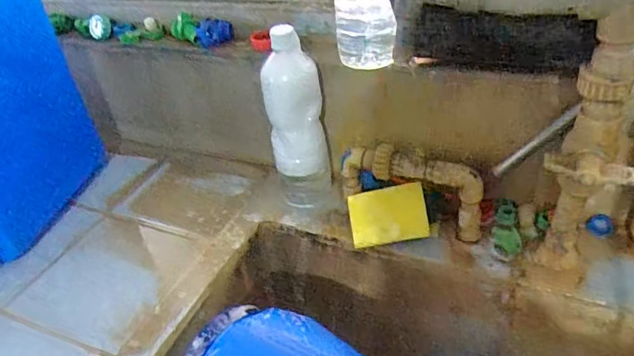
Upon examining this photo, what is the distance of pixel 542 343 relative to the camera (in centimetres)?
67.7

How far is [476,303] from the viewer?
2.190 ft

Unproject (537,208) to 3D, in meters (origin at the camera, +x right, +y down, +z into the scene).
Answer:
(0.291, 0.041, 0.671)

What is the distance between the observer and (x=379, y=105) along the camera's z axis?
683 millimetres

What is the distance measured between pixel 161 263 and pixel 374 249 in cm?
28.5

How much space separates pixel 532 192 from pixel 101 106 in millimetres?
743

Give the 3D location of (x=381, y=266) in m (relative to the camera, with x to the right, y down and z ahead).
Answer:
(0.088, 0.121, 0.692)

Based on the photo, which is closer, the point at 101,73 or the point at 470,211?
the point at 470,211

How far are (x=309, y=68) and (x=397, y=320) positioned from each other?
0.391m

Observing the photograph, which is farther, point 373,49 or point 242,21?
point 242,21

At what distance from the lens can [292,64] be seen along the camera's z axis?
64.2cm

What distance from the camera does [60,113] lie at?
0.797m

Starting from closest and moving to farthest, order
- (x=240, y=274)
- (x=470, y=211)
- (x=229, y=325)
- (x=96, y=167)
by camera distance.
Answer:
1. (x=229, y=325)
2. (x=470, y=211)
3. (x=240, y=274)
4. (x=96, y=167)

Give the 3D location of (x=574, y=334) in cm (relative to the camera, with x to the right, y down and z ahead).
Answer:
(31.8, 19.4, 62.6)

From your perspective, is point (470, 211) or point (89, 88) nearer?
point (470, 211)

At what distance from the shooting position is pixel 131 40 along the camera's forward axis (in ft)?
2.655

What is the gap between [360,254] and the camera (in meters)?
0.691

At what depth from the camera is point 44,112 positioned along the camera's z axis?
2.549ft

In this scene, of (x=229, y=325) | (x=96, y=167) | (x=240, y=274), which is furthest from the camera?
(x=96, y=167)

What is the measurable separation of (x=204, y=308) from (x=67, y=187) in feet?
1.078

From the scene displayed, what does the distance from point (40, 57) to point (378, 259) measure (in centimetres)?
58.2

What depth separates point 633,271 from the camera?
1.980 feet

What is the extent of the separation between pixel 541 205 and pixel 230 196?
1.468ft
